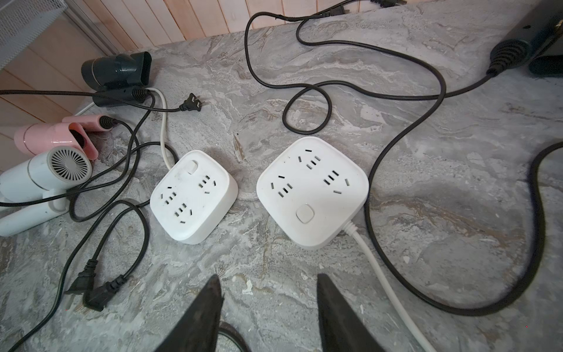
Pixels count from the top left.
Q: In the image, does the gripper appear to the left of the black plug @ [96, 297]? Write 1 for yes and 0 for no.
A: 0
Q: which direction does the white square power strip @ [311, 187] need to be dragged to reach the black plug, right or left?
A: left
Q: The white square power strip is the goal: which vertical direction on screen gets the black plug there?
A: up
